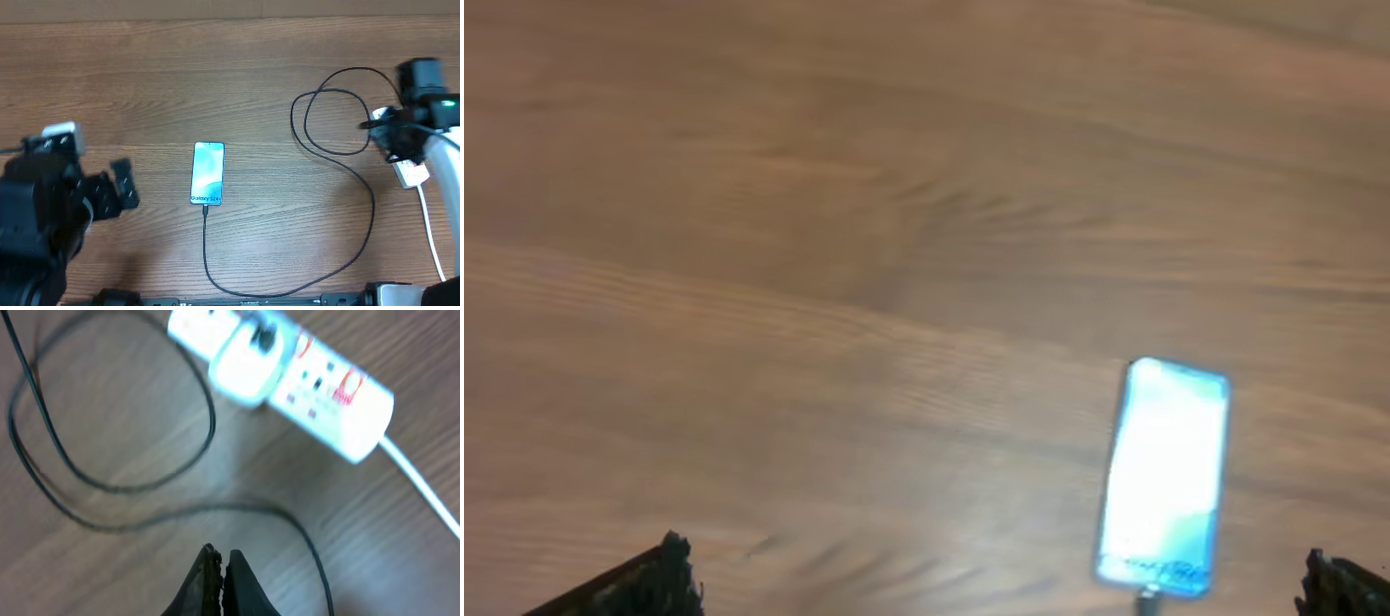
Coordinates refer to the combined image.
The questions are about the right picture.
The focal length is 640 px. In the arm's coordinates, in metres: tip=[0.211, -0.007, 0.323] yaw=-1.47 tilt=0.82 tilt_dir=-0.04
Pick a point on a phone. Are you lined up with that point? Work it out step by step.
Phone: pixel (1170, 476)
Where the gripper would land if lowered straight down: (921, 593)
Gap right in the image ≈ 0.167 m
Gap up in the image ≈ 0.079 m
Image right, in the arm's axes = (cos(yaw), sin(yaw)) = (cos(-1.47), sin(-1.47)) = (0.101, -0.995)
Image up, in the arm's axes = (-sin(yaw), cos(yaw)) = (0.995, 0.101)
Move = gap right × image right + gap up × image up = 0.167 × (0.101, -0.995) + 0.079 × (0.995, 0.101) = (0.095, -0.158) m
Target = tip + move = (0.211, -0.007) + (0.095, -0.158) = (0.306, -0.165) m
Length of the move = √(0.095² + (-0.158)²) = 0.184 m
Lined up (within 0.02 m)? 0.184 ≥ 0.02, so no
